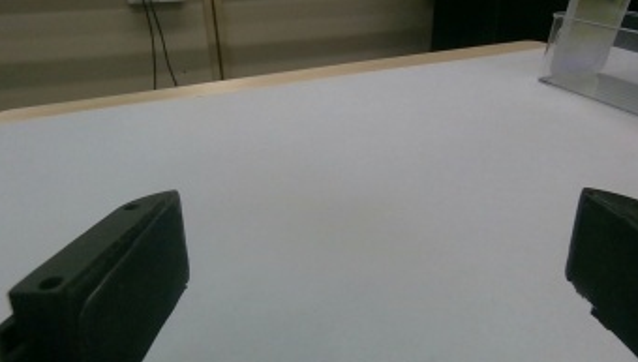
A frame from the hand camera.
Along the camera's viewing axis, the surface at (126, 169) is 29.1 cm out.
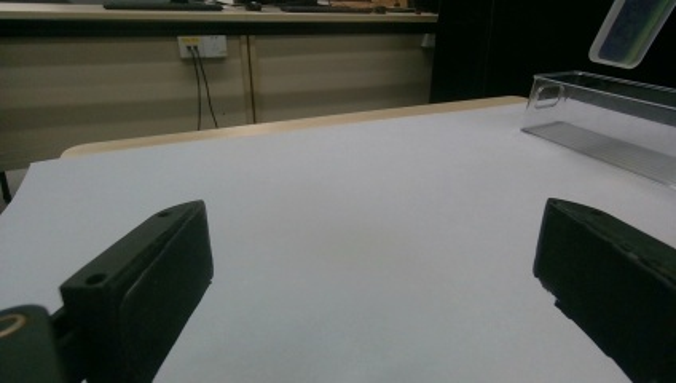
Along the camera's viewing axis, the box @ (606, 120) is 37.7 cm out.
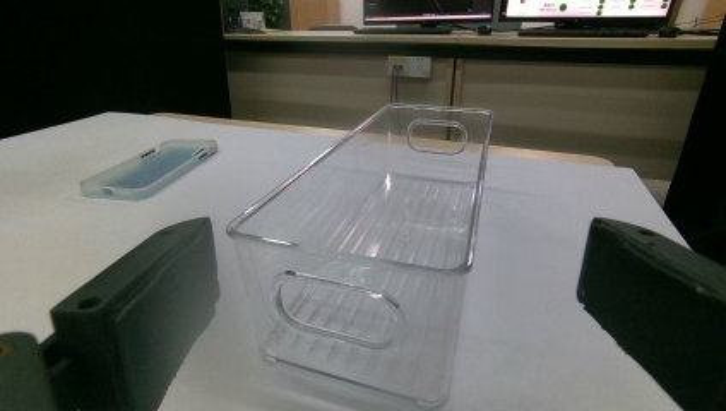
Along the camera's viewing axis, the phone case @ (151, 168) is 41.3 cm out.
